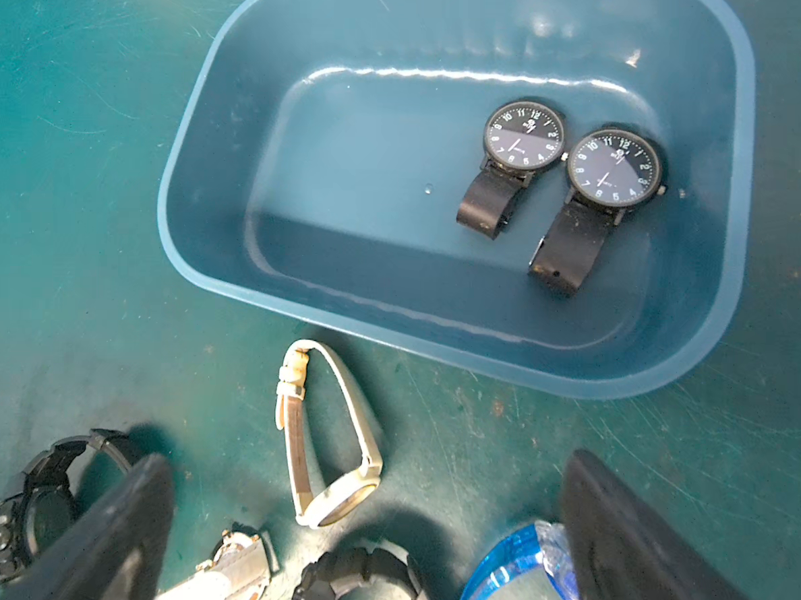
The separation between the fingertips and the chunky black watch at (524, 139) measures 191 millimetres.
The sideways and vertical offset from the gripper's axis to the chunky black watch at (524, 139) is 87 millimetres right and 25 millimetres up.
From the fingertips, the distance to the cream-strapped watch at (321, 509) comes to 118 millimetres.
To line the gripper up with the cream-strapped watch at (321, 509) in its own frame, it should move 14 millimetres left and 99 millimetres down.
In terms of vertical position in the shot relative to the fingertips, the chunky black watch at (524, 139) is further up.
